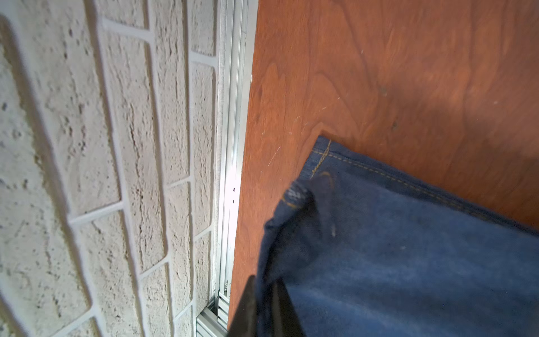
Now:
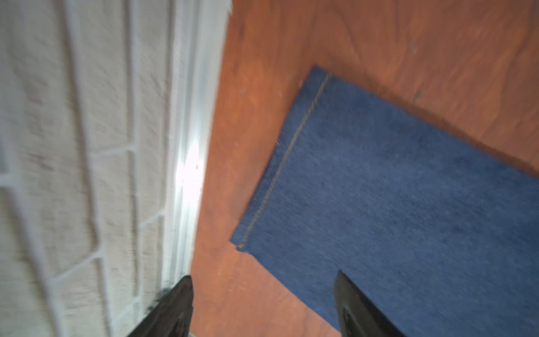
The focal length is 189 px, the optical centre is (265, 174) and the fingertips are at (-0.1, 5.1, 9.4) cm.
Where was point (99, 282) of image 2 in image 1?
[166, 282]
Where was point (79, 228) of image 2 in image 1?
[156, 238]
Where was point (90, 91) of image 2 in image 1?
[166, 146]
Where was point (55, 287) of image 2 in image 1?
[141, 281]
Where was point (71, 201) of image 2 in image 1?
[152, 219]
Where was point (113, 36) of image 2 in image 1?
[179, 108]
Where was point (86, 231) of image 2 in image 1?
[160, 241]
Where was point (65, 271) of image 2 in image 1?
[147, 269]
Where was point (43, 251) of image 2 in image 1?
[137, 253]
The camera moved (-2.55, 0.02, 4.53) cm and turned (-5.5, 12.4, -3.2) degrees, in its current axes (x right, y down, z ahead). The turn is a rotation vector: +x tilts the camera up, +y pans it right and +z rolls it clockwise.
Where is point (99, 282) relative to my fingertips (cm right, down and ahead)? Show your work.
Same point in image 1: (166, 282)
Lens distortion: small, but non-square pixels can throw off triangulation
Estimated depth ≈ 23.4 cm
Right of the camera ≈ -20.7 cm
Down from the camera ≈ 12.5 cm
From the fingertips = (right, down, depth) - fingertips = (-20.7, 12.5, 23.4) - (-0.1, 5.1, 9.4) = (-20.6, 7.4, 14.0) cm
Is that point where the fingertips would close? no
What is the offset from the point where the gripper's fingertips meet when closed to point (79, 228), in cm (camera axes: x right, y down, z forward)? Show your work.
Same point in image 1: (156, 238)
Lens distortion: small, but non-square pixels can throw off triangulation
Estimated depth ≈ 18.8 cm
Right of the camera ≈ -18.6 cm
Down from the camera ≈ 5.0 cm
From the fingertips = (right, down, depth) - fingertips = (-18.6, 5.0, 18.8) - (-0.1, 5.1, 9.4) = (-18.5, -0.1, 9.4) cm
Is that point where the fingertips would close? no
